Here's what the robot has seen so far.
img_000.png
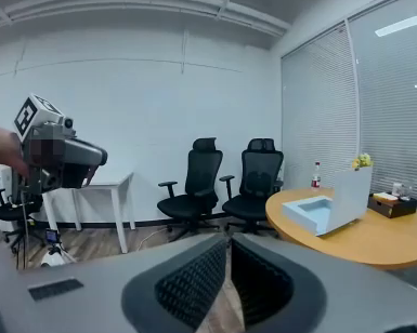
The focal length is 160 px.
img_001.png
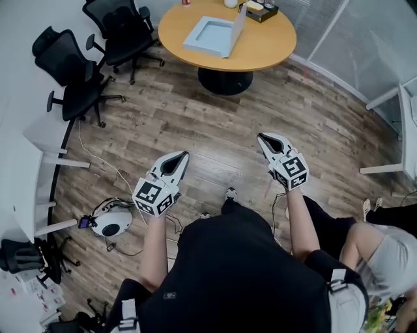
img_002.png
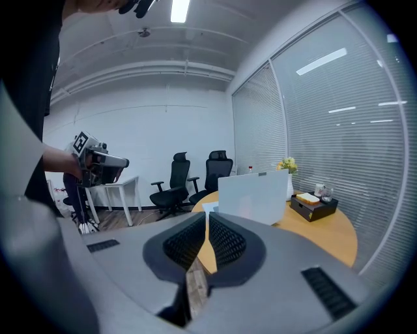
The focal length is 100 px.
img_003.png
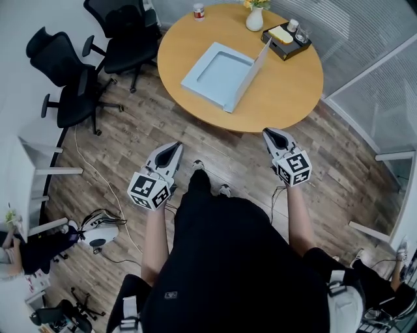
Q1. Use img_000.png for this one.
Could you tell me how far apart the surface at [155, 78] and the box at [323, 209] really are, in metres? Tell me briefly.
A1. Close to 2.21 metres.

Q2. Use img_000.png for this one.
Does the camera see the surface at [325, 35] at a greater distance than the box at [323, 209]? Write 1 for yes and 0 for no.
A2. 1

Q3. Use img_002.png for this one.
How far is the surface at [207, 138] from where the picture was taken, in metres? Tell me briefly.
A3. Maybe 2.04 metres.

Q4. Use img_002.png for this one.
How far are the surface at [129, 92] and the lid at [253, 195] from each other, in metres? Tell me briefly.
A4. Roughly 2.78 metres in a straight line.

